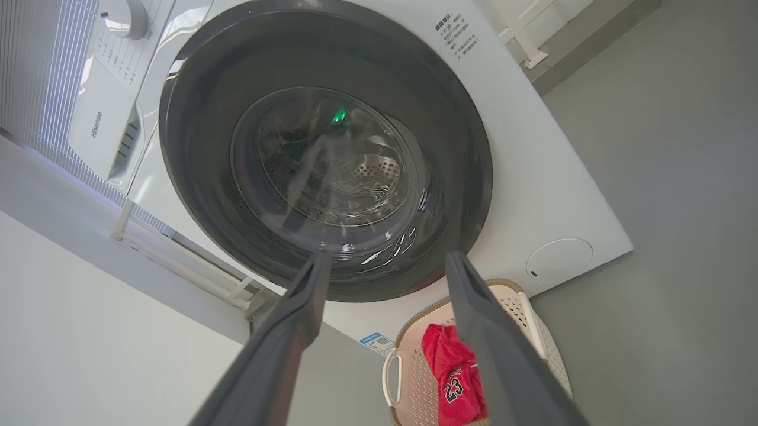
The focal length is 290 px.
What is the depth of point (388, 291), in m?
0.519
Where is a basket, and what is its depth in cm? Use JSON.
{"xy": [414, 406], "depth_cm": 50.5}
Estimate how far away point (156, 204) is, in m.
0.490
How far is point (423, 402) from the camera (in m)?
0.520
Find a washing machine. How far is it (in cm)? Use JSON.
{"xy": [330, 126], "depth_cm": 42.4}
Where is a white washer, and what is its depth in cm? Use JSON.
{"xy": [551, 235], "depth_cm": 45.9}
